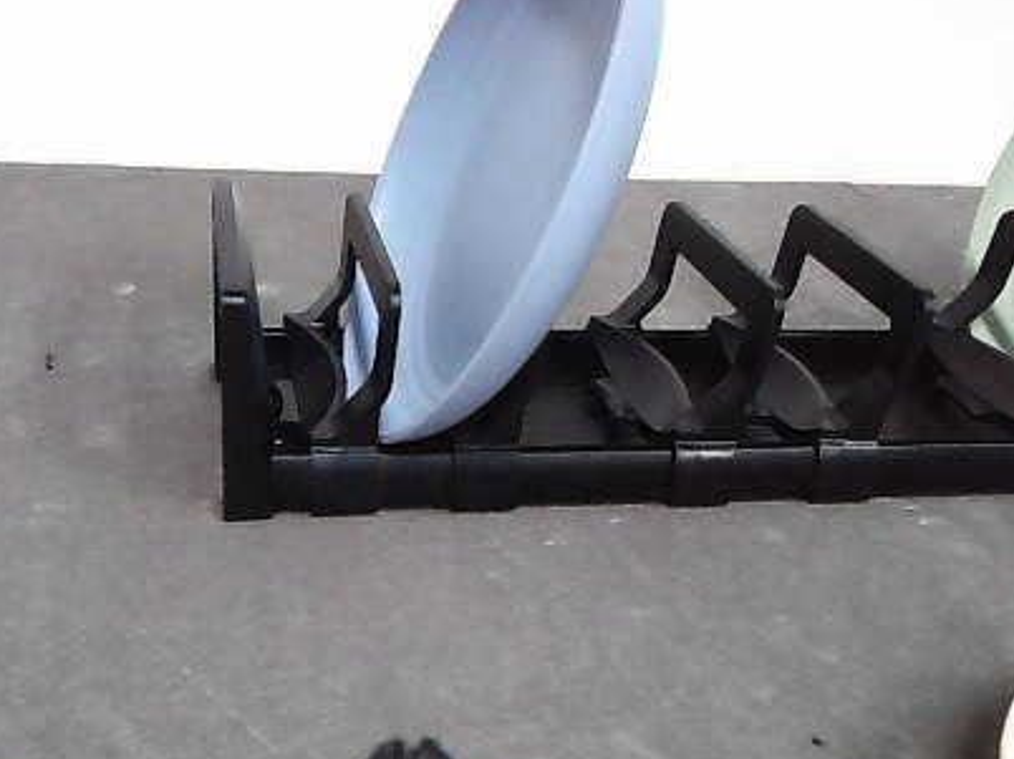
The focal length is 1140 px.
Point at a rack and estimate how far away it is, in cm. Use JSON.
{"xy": [737, 407], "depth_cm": 40.7}
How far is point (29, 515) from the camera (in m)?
0.375
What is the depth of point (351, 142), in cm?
71.2
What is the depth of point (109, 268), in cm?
55.5
